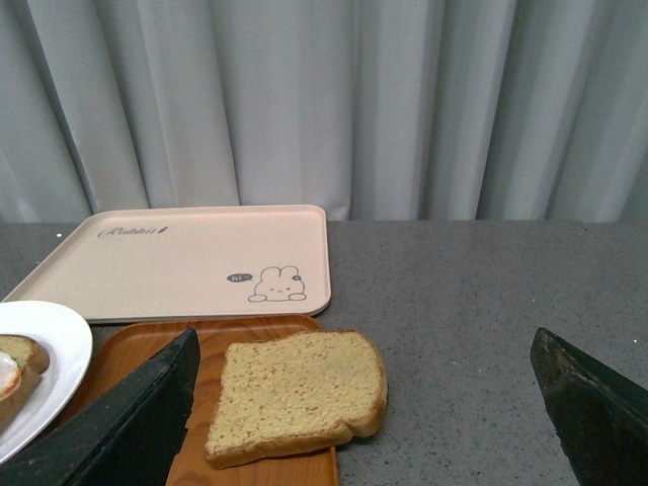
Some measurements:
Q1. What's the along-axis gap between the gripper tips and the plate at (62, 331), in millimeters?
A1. 221 mm.

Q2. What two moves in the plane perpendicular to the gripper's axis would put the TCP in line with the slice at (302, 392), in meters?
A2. Left by 0.027 m and down by 0.197 m.

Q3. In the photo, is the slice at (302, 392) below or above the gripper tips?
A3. Below.

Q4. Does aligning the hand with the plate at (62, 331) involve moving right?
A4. No.

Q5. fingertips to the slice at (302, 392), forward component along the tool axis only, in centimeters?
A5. 14.9 cm.

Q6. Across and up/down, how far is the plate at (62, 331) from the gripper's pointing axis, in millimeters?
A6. Left by 266 mm and down by 197 mm.

